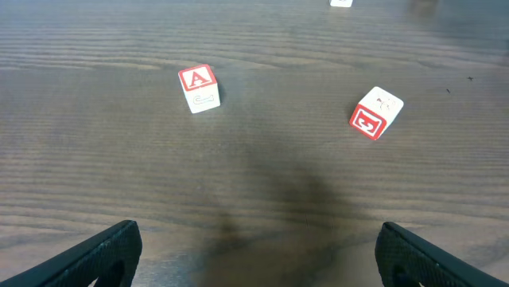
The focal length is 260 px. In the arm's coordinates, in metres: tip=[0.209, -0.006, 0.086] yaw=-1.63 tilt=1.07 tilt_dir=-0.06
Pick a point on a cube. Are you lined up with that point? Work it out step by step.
Cube: pixel (378, 108)
Where the gripper would land if it went straight down: (252, 275)
Offset right in the picture: about 0.107 m
Offset up in the picture: about 0.126 m
Picture right, in the arm's axes = (cos(yaw), sin(yaw)) = (cos(-1.63), sin(-1.63)) = (-0.059, -0.998)
Picture up, in the arm's axes = (-sin(yaw), cos(yaw)) = (0.998, -0.059)
Move = offset right * picture right + offset up * picture up = 0.107 * (-0.059, -0.998) + 0.126 * (0.998, -0.059) = (0.119, -0.114) m
Goal = tip + move = (0.209, -0.006) + (0.119, -0.114) = (0.328, -0.120) m
Length of the move = sqrt(0.119^2 + (-0.114)^2) = 0.165 m
Lined up (within 0.02 m)? 0.165 >= 0.02, so no
